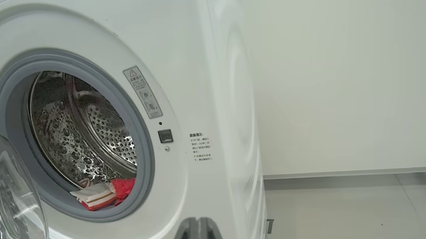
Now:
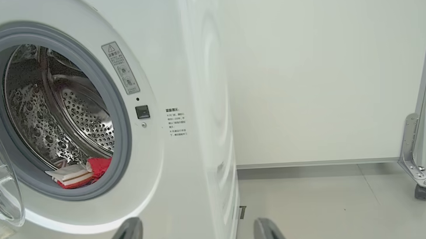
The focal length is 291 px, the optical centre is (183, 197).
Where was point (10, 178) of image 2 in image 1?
[34, 205]
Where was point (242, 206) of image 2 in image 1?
[269, 219]
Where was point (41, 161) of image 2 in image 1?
[66, 181]
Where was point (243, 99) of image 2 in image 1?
[270, 108]
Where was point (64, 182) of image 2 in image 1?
[89, 203]
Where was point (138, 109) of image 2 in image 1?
[161, 133]
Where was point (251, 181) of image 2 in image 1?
[279, 191]
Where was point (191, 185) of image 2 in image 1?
[216, 210]
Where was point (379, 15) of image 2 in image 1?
[418, 16]
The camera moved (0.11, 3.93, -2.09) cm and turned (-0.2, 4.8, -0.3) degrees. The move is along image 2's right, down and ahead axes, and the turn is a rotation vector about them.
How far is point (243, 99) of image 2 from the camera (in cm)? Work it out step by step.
Same point in image 1: (270, 108)
Lens distortion: small
Corrected for the turn = (270, 108) rotated by (0.2, -4.8, 0.3) degrees = (245, 109)
Parallax in y = 109 - 99 = 10 px
Pixels from centre = 109 - 197 = -88 px
Depth = (focal length * move down - pixels from centre * move ahead) / parallax = (291 * 3.93 - (-88) * (-2.09)) / 10 = (1143.63 - 183.92) / 10 = 959.71 / 10 = 96.0 cm
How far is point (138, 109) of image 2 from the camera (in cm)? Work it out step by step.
Same point in image 1: (161, 133)
Lens distortion: small
Corrected for the turn = (161, 133) rotated by (0.2, -4.8, 0.3) degrees = (137, 131)
Parallax in y = 131 - 109 = 22 px
Pixels from centre = 131 - 197 = -66 px
Depth = (focal length * move down - pixels from centre * move ahead) / parallax = (291 * 3.93 - (-66) * (-2.09)) / 22 = (1143.63 - 137.94) / 22 = 1005.69 / 22 = 45.7 cm
